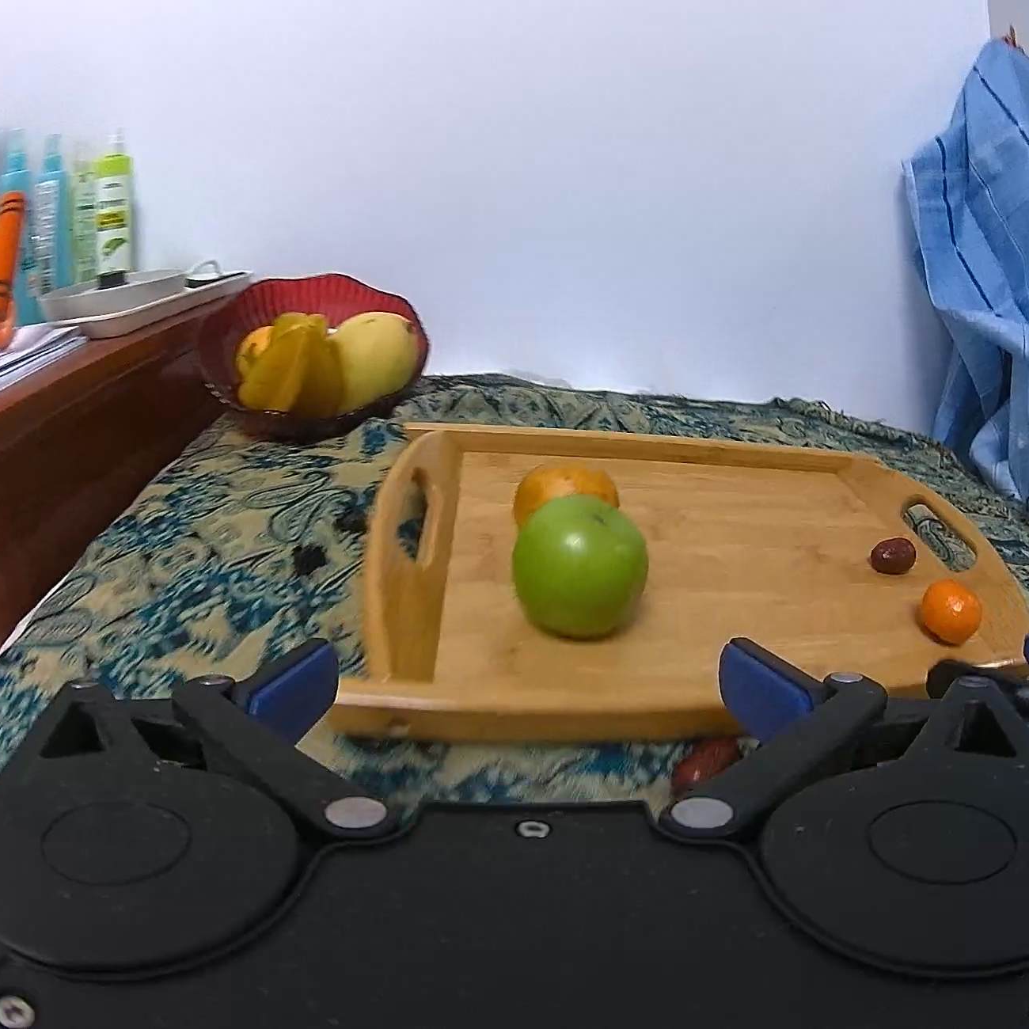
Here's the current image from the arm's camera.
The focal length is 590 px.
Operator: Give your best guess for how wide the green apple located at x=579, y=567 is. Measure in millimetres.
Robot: Best guess: 58 mm.
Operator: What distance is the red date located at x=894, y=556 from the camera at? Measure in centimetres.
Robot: I'd say 31 cm.
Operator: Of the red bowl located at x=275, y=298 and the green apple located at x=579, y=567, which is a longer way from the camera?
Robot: The red bowl.
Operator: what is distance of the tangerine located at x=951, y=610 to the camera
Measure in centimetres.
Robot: 25 cm from the camera.
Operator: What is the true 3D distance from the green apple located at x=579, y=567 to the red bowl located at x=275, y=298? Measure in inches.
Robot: Just about 19 in.
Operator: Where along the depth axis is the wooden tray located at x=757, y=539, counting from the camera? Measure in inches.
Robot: I'd estimate 14 in.
